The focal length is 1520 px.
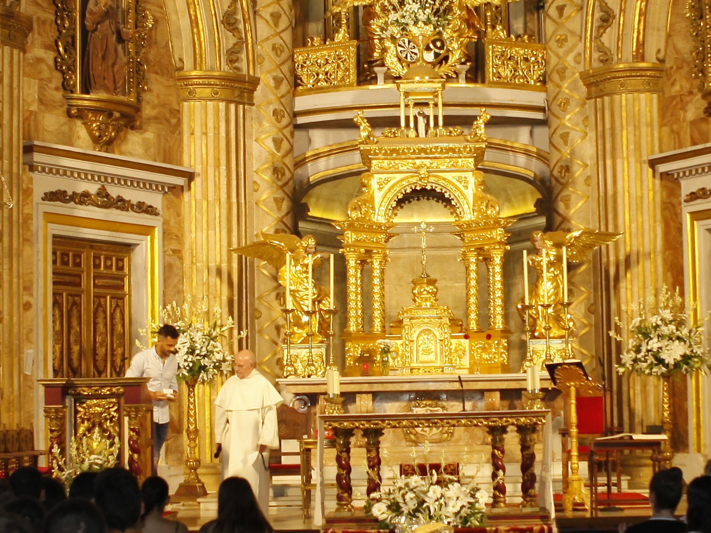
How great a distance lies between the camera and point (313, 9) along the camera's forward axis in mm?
20477

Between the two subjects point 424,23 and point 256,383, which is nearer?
point 256,383

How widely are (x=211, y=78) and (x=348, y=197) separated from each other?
344cm

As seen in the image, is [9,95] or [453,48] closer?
[9,95]

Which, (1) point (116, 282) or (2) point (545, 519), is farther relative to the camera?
(1) point (116, 282)

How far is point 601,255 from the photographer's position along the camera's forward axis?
60.4ft

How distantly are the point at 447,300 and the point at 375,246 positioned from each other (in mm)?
3729

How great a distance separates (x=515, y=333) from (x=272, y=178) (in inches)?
169

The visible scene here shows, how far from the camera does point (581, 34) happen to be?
18.9 m

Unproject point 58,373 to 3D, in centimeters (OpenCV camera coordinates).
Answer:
(-327, 118, 1693)

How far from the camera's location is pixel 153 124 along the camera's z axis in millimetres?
18503

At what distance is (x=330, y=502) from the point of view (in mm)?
15298

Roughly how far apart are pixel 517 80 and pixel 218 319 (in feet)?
16.8

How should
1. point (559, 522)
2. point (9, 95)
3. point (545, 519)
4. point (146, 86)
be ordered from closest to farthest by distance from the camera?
point (559, 522)
point (545, 519)
point (9, 95)
point (146, 86)

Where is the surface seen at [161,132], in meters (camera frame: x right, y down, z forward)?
(-2.34, -1.62, 18.58)

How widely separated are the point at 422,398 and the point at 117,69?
18.3ft

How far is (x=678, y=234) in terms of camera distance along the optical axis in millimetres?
18163

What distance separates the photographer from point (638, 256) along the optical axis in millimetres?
18075

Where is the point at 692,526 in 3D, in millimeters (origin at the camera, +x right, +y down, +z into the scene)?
(1503, 1160, 6715)

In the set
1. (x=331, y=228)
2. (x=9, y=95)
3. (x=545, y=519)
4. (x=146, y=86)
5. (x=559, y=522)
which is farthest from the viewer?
(x=331, y=228)

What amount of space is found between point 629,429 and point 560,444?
1.63 m

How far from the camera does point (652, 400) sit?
17.5 meters

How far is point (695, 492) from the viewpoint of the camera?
656 cm
